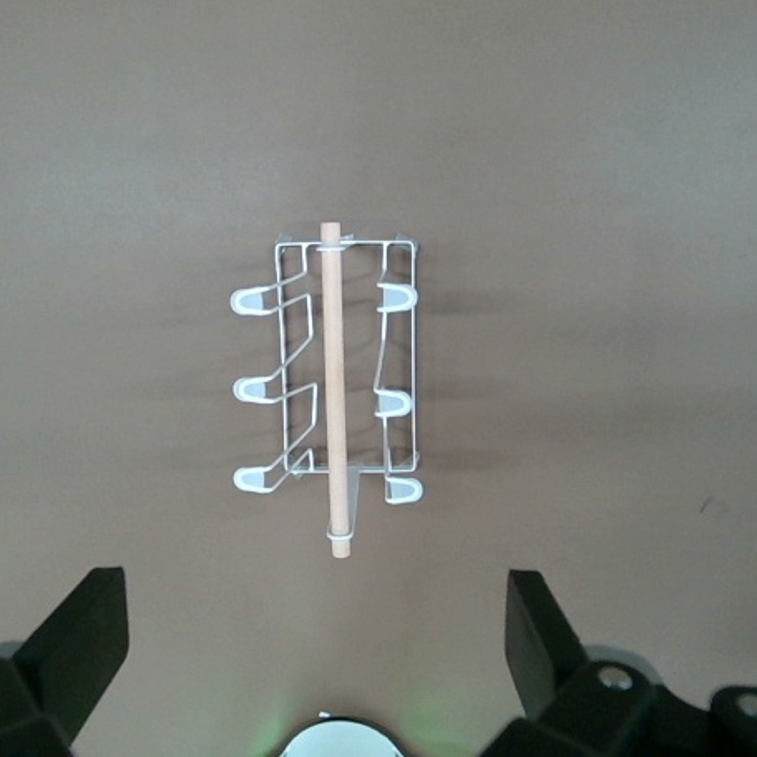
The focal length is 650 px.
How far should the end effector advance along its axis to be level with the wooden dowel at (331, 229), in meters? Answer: 0.29 m.
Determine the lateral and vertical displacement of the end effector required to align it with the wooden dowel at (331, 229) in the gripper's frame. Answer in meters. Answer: Left by 0.01 m; up by 0.13 m.
